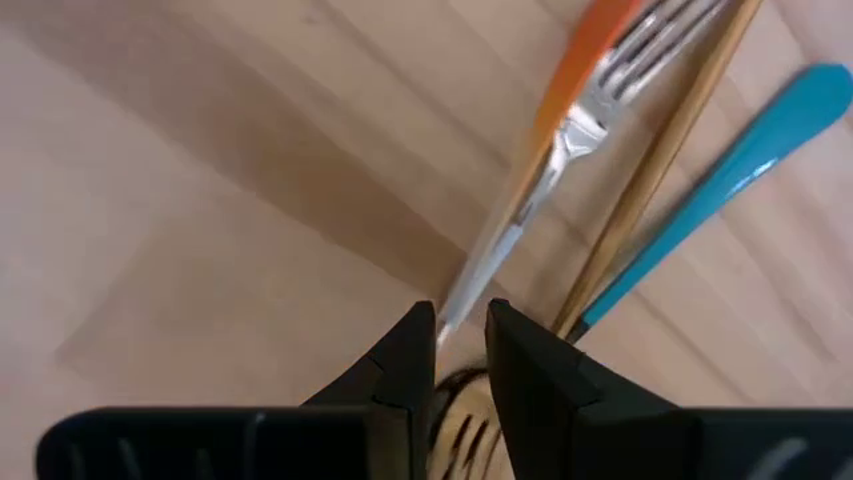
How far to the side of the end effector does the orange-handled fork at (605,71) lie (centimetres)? 4.0 centimetres to the right
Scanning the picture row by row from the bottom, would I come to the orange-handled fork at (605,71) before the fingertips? No
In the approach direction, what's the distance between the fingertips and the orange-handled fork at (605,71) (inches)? Approximately 1.3 inches
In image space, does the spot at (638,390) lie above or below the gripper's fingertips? Below
